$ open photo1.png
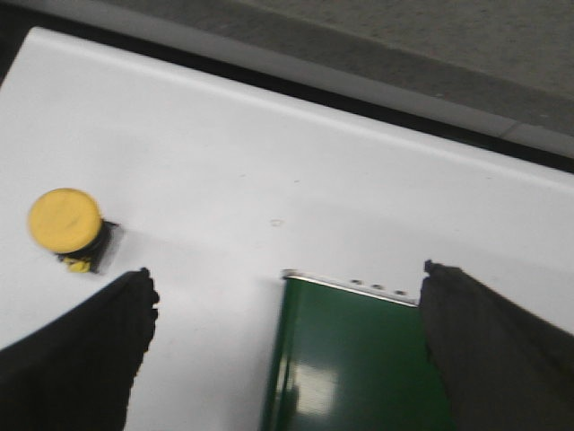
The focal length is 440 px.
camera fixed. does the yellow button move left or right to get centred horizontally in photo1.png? right
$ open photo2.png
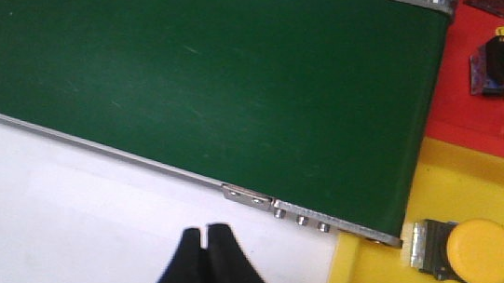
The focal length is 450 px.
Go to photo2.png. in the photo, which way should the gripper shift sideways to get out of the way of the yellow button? left
